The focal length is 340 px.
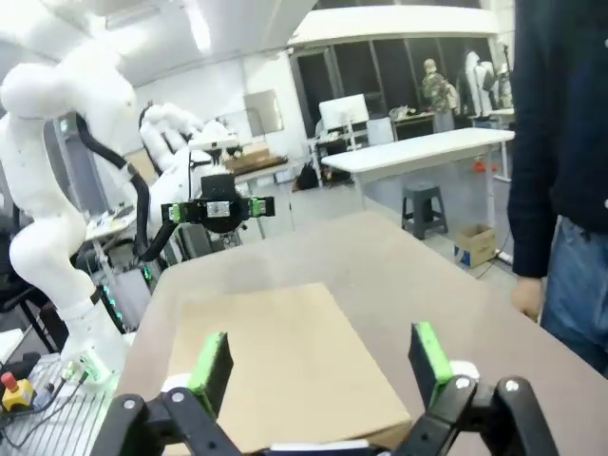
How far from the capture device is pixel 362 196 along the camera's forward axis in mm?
1790

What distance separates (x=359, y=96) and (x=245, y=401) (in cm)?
482.4

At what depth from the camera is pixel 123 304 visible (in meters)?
2.211

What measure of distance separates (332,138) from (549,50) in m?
4.355

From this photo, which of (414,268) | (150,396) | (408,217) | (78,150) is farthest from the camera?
(78,150)

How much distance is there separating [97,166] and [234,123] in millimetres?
2443

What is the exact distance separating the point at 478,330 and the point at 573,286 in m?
0.162

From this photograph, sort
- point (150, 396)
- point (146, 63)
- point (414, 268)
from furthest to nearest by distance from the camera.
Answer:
point (146, 63) > point (414, 268) > point (150, 396)

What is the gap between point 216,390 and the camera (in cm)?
11.4

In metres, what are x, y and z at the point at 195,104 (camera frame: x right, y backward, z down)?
(-1.828, -5.283, -2.210)

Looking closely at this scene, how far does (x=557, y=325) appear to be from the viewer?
16.27 inches

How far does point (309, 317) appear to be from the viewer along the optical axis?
376 millimetres

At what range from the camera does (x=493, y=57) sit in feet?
17.706

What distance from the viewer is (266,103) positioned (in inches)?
216.87

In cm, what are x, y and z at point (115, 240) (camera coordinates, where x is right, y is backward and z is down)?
(-137.7, -225.2, 3.5)

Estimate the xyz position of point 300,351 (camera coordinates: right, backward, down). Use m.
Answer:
(-0.004, -0.324, 0.112)

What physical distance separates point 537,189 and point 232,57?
5792 mm

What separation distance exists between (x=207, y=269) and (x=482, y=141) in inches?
62.22

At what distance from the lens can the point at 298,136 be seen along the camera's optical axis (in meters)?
5.742

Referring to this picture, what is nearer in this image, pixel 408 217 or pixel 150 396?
pixel 150 396

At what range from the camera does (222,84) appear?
5.287 m

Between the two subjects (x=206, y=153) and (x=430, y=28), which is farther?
(x=430, y=28)

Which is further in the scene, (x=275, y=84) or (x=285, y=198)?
(x=275, y=84)
